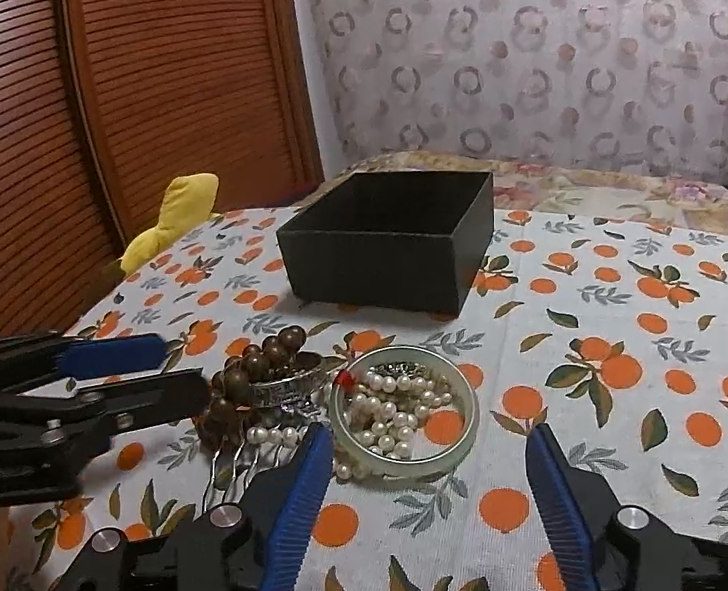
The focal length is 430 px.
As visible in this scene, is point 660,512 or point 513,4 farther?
point 513,4

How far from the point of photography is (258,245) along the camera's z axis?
43.9cm

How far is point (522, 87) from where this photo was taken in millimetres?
1794

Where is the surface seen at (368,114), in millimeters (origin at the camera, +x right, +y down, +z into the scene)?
(-1, -997, 2219)

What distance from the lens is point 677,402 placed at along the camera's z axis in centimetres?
17.2

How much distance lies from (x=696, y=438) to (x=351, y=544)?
0.169 meters

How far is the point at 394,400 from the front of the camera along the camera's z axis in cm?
20.8

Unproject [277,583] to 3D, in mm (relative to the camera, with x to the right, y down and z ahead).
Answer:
(-18, 52, 66)

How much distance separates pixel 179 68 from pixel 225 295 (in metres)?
0.885

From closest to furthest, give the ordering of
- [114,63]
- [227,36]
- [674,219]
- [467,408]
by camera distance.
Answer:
[467,408], [114,63], [674,219], [227,36]

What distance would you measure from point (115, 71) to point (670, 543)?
3.574ft

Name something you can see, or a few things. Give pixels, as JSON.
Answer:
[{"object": "pearl strand", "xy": [390, 408]}]

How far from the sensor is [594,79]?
1613mm

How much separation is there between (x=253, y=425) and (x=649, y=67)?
2.142 meters

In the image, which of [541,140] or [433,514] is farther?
[541,140]

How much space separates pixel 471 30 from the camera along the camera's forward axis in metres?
1.746

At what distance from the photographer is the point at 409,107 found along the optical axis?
6.893ft

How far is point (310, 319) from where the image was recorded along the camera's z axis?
0.301 meters
